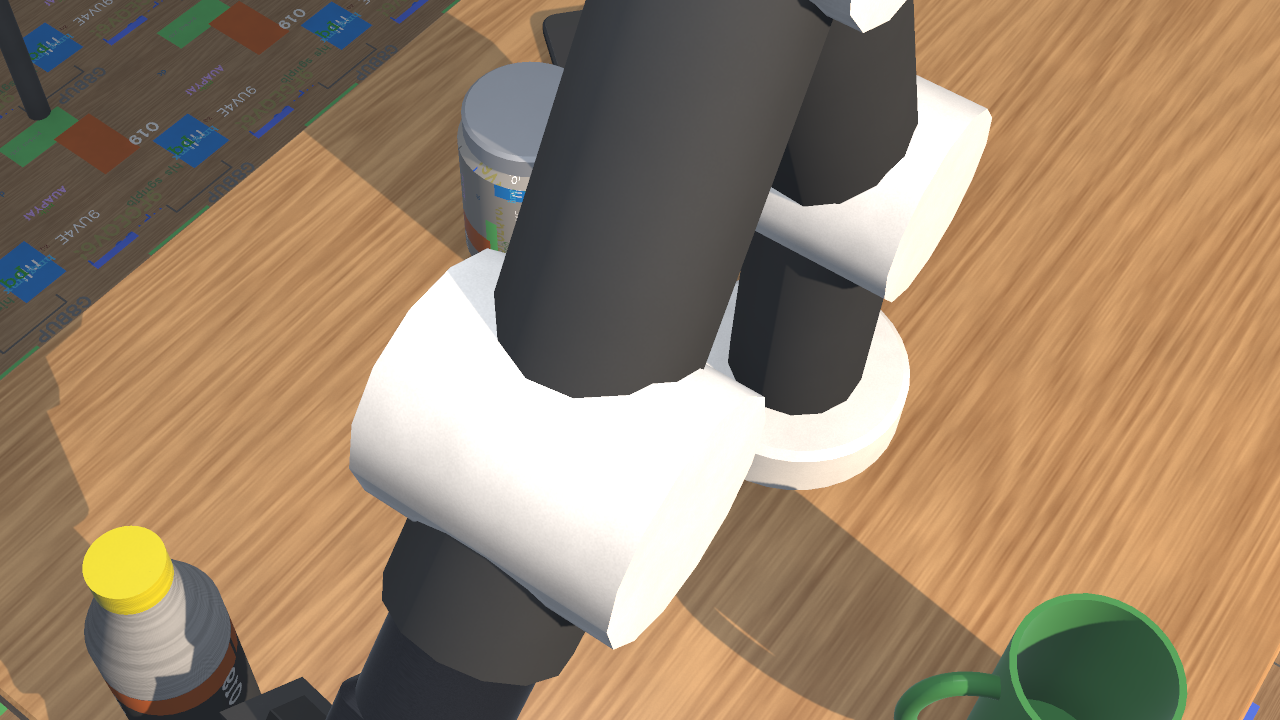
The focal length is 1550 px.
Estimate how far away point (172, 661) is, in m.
0.590
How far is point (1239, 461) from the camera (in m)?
0.802
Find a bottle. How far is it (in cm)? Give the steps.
Location: (161, 631)
Edge pixels: (91, 656), (222, 601)
Size in pixels = √((222 − 91)² + (656 − 601)²) = 142 px
Real size ≈ 5.2 cm
Distance = focal length × real size ÷ size in pixels = 1550 × 5.2 ÷ 142 = 56.8 cm
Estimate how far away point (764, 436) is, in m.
0.758
